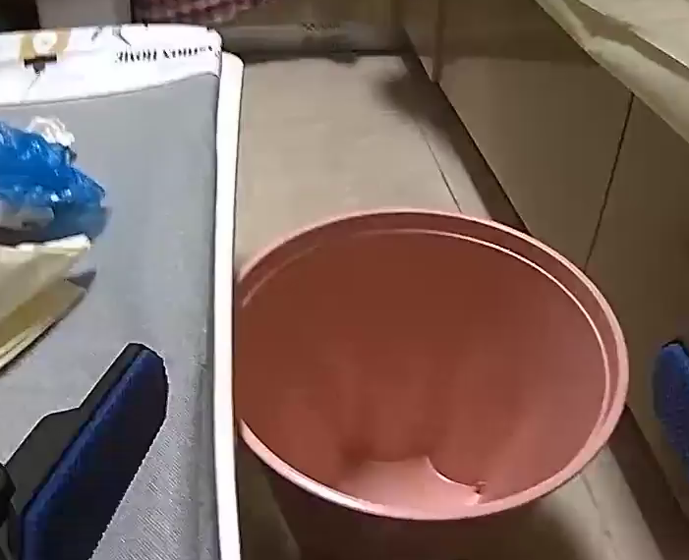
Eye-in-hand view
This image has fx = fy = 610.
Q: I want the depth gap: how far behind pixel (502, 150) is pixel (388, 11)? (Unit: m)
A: 0.548 meters
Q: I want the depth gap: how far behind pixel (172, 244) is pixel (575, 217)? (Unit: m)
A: 0.245 meters
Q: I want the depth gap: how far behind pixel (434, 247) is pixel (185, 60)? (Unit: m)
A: 0.109 meters
